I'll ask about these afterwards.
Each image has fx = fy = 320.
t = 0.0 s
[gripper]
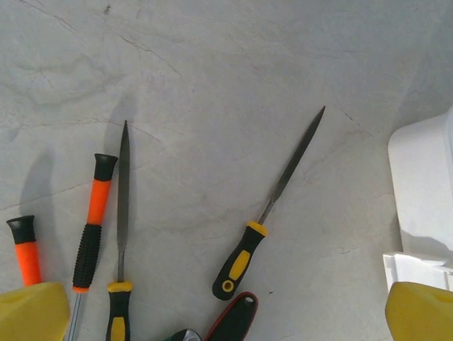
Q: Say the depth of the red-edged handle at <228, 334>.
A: 22 centimeters from the camera.
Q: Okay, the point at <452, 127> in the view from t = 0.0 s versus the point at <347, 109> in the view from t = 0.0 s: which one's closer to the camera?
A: The point at <452, 127> in the view from t = 0.0 s is closer.
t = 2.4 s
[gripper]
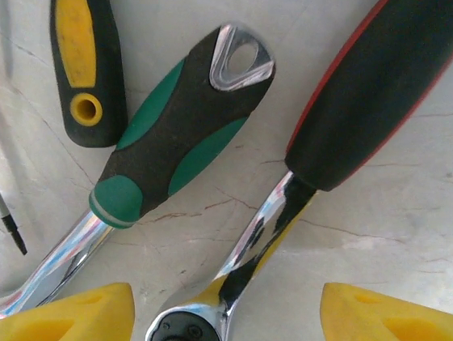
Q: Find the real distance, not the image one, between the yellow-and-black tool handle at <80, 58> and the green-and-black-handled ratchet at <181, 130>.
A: That's roughly 3 centimeters.
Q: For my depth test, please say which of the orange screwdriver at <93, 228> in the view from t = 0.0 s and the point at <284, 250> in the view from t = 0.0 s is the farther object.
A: Probably the point at <284, 250> in the view from t = 0.0 s.
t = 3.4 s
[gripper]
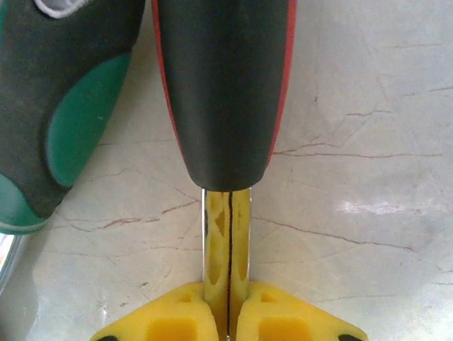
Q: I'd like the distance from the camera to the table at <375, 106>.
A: The depth is 7 centimeters.
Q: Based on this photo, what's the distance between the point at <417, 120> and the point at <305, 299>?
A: 6 centimeters
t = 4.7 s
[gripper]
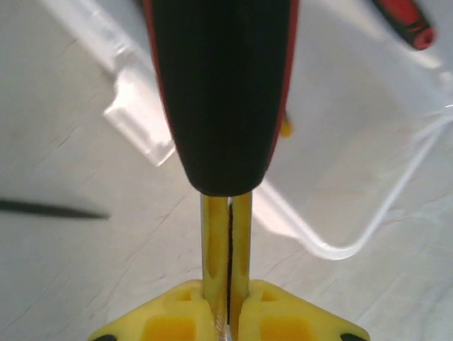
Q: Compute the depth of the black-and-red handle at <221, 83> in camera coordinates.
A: Roughly 5 centimeters from the viewpoint.
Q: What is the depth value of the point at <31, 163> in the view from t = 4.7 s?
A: Close to 19 centimeters.
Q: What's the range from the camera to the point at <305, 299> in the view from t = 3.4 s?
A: Depth: 9 centimeters.
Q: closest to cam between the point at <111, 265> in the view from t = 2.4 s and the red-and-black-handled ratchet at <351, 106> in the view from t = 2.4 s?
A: The closer one is the red-and-black-handled ratchet at <351, 106> in the view from t = 2.4 s.
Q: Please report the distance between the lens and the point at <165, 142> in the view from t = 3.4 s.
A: Roughly 8 centimeters.
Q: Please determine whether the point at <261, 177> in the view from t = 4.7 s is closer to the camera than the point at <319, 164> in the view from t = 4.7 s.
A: Yep.
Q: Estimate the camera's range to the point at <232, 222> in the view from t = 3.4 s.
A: Looks like 7 centimeters.
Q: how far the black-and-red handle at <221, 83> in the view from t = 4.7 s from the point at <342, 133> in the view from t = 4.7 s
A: About 23 centimeters, straight-line.
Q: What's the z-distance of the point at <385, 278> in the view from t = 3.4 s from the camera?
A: Roughly 9 centimeters.
